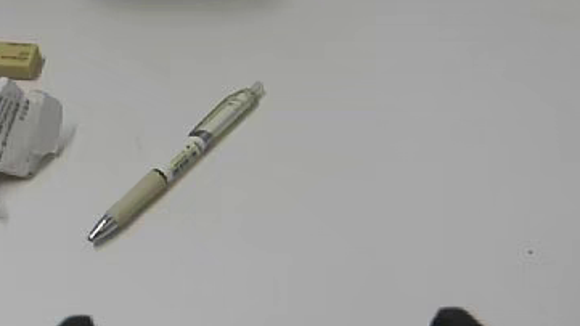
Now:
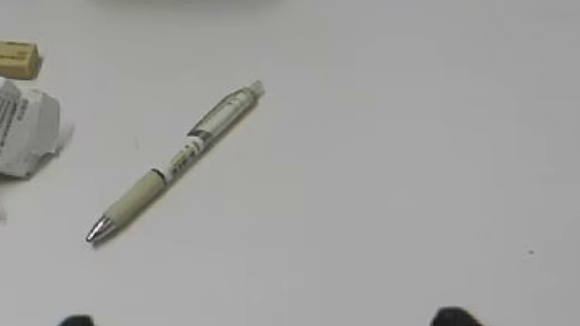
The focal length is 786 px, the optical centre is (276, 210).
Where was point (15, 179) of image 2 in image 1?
[17, 178]
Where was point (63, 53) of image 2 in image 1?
[65, 55]
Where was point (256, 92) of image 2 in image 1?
[256, 93]
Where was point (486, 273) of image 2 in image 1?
[485, 273]
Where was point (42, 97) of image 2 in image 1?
[44, 97]
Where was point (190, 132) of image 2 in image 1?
[191, 132]
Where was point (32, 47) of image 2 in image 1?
[34, 47]
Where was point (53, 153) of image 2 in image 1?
[55, 153]
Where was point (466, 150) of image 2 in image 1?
[466, 150]
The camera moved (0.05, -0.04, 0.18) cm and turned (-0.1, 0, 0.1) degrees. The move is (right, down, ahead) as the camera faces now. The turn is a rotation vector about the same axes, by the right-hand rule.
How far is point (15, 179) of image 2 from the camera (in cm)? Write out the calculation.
Match in image 1: (17, 178)
Lens distortion: small
Corrected for the turn = (17, 178) rotated by (0.1, 0, -0.1) degrees = (17, 177)
Parallax in x = 17 − 15 = 2 px, too small to triangulate
Estimated depth ≈ 43.0 cm
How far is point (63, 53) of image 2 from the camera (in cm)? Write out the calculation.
Match in image 1: (65, 55)
Lens distortion: small
Corrected for the turn = (65, 55) rotated by (0.1, 0, -0.1) degrees = (65, 54)
Parallax in x = 65 − 63 = 2 px, too small to triangulate
Estimated depth ≈ 49.3 cm
